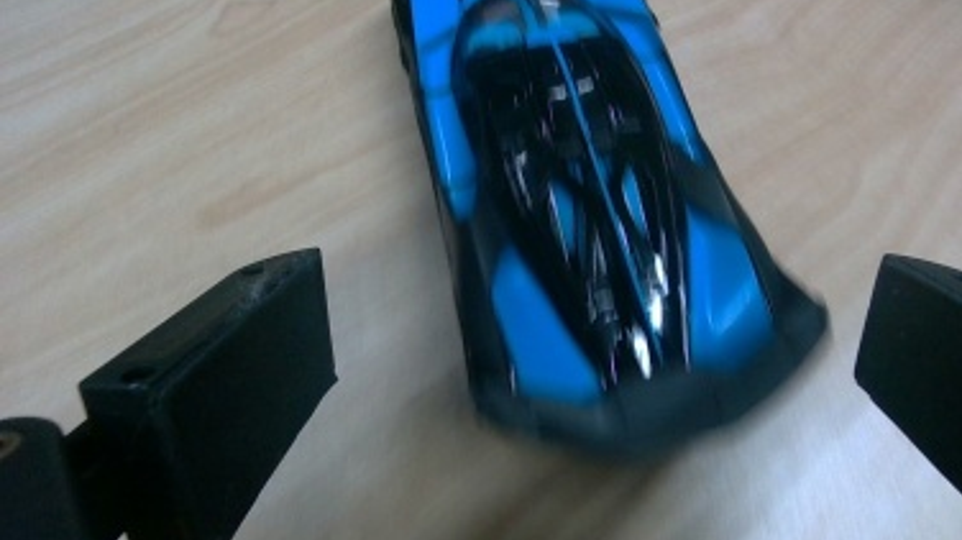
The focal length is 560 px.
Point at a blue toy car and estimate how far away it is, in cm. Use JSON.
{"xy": [638, 323], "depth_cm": 10.1}
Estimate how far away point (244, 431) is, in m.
0.068
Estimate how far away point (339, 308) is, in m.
0.134
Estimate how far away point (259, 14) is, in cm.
16.8
